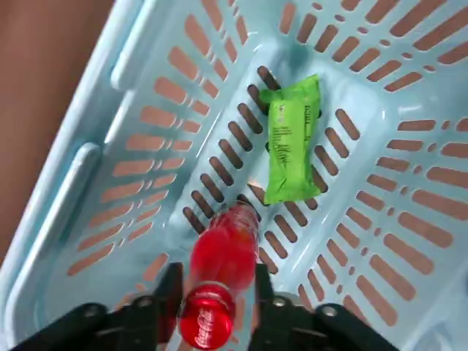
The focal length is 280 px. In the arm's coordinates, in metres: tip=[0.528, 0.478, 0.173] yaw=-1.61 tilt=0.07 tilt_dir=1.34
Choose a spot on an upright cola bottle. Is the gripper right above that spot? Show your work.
Upright cola bottle: pixel (219, 259)
Spot straight below the gripper: (219, 275)
Gap right in the picture ≈ -0.001 m
Gap up in the picture ≈ 0.005 m
Picture right, in the arm's axes = (cos(yaw), sin(yaw)) = (cos(-1.61), sin(-1.61)) = (-0.039, -0.999)
Picture up, in the arm's axes = (-sin(yaw), cos(yaw)) = (0.999, -0.039)
Move = gap right × picture right + gap up × picture up = -0.001 × (-0.039, -0.999) + 0.005 × (0.999, -0.039) = (0.005, 0.001) m
Target = tip + move = (0.528, 0.478) + (0.005, 0.001) = (0.533, 0.479) m
Distance to move = √(0.005² + 0.001²) = 0.005 m
Lined up (within 0.02 m)? 0.005 < 0.02, so yes
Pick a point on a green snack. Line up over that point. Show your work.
Green snack: pixel (291, 150)
Spot straight below the gripper: (219, 275)
Gap right in the picture ≈ 0.052 m
Gap up in the picture ≈ 0.068 m
Picture right, in the arm's axes = (cos(yaw), sin(yaw)) = (cos(-1.61), sin(-1.61)) = (-0.039, -0.999)
Picture up, in the arm's axes = (-sin(yaw), cos(yaw)) = (0.999, -0.039)
Move = gap right × picture right + gap up × picture up = 0.052 × (-0.039, -0.999) + 0.068 × (0.999, -0.039) = (0.066, -0.055) m
Target = tip + move = (0.528, 0.478) + (0.066, -0.055) = (0.594, 0.423) m
Distance to move = √(0.066² + (-0.055)²) = 0.086 m
Lined up already (within 0.02 m)? 0.086 ≥ 0.02, so no
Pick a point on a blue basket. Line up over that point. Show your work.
Blue basket: pixel (77, 191)
Spot straight below the gripper: (219, 275)
Gap right in the picture ≈ -0.076 m
Gap up in the picture ≈ 0.047 m
Picture right, in the arm's axes = (cos(yaw), sin(yaw)) = (cos(-1.61), sin(-1.61)) = (-0.039, -0.999)
Picture up, in the arm's axes = (-sin(yaw), cos(yaw)) = (0.999, -0.039)
Move = gap right × picture right + gap up × picture up = -0.076 × (-0.039, -0.999) + 0.047 × (0.999, -0.039) = (0.050, 0.074) m
Target = tip + move = (0.528, 0.478) + (0.050, 0.074) = (0.578, 0.552) m
Distance to move = √(0.050² + 0.074²) = 0.089 m
Lined up already (within 0.02 m)? 0.089 ≥ 0.02, so no
